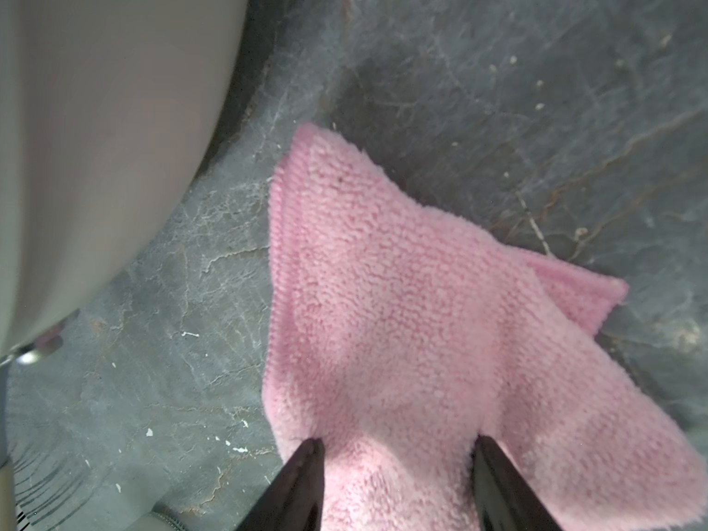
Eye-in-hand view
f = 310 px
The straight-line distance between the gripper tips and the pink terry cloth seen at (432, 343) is 3.4 centimetres.
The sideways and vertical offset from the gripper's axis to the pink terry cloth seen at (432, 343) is 0.9 centimetres to the right and 3.1 centimetres up.
